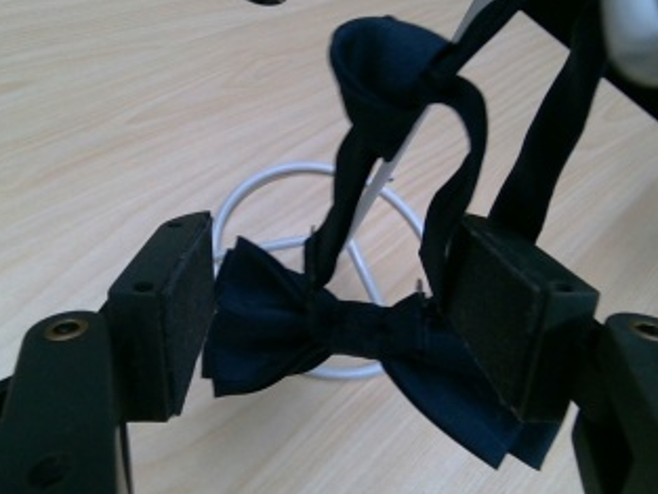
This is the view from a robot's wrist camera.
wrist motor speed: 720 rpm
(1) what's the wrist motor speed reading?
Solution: the wrist motor speed is 720 rpm.
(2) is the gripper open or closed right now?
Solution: it's open
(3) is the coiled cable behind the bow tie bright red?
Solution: no, the coiled cable is white.
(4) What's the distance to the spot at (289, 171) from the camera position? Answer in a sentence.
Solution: The range from the camera to the spot at (289, 171) is 11.3 inches.
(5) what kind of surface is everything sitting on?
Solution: it's a light surface with a wood grain look.
